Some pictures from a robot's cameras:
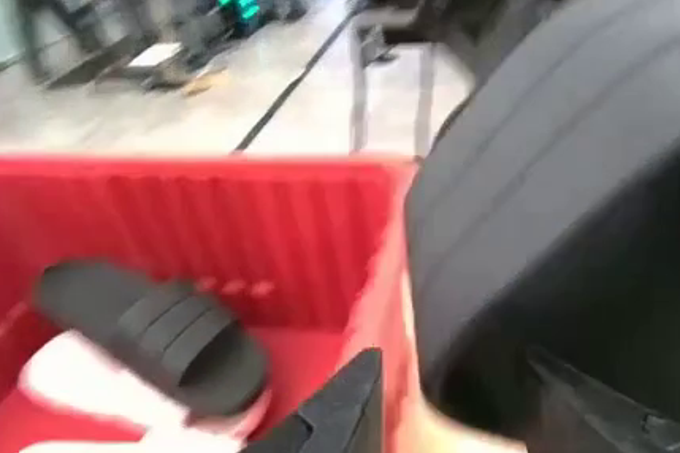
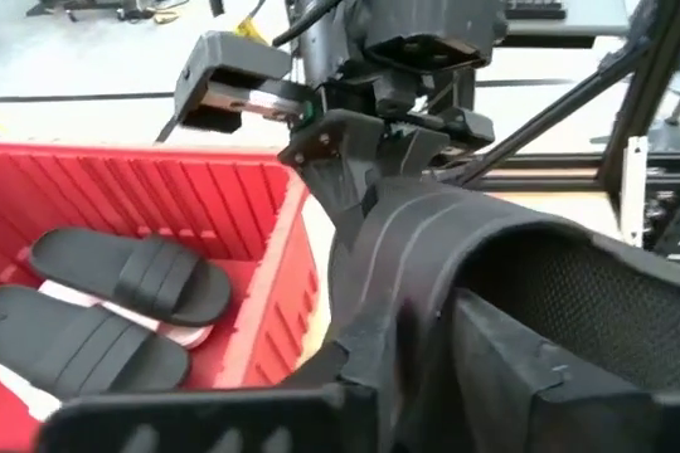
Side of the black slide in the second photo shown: left.
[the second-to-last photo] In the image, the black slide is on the left.
